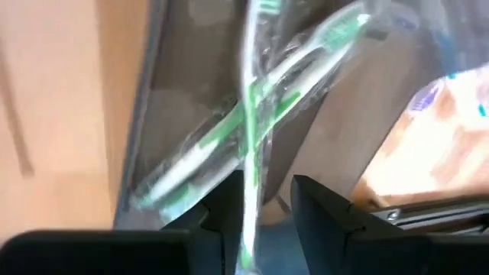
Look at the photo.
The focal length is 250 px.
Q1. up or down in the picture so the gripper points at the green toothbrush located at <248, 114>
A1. From the wrist cam's viewpoint, getting the tool on the green toothbrush located at <248, 114> means going up.

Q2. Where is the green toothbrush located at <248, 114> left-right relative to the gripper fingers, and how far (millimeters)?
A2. The horizontal offset in the image from the tool tip to the green toothbrush located at <248, 114> is 8 mm to the left.

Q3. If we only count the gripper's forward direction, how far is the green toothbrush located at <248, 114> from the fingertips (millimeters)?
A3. Projected onto the approach axis, the distance from the fingertips to the green toothbrush located at <248, 114> comes to 63 mm.

